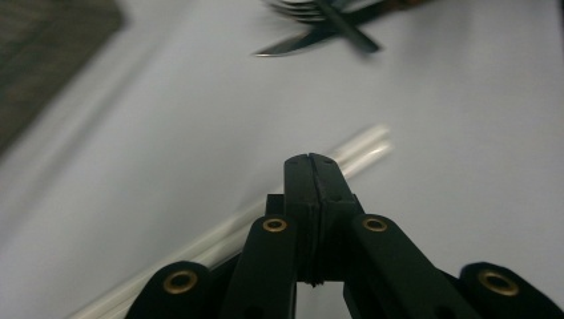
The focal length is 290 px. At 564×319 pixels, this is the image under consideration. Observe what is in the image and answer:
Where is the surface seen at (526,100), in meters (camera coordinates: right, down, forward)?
(0.140, -0.034, 0.164)

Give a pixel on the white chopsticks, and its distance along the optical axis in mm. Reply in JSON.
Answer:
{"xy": [359, 150], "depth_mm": 146}

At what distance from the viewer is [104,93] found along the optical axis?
156 millimetres

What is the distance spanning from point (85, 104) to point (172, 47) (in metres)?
0.06

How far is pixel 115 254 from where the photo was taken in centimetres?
12.0

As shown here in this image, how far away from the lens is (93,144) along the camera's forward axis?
0.14m

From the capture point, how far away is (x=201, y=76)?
0.540ft

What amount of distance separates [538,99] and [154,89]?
0.22 meters

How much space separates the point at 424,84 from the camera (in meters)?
0.17

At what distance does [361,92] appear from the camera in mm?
163

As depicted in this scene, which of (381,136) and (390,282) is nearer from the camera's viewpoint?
(390,282)

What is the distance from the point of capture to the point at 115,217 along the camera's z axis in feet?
0.42

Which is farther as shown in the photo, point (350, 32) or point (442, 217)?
point (350, 32)

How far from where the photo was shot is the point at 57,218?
12.6 centimetres

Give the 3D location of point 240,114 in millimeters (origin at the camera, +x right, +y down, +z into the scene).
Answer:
(-22, -24, 154)

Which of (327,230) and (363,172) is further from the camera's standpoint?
(363,172)

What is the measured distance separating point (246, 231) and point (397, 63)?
0.13 m

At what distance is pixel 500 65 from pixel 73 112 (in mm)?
247
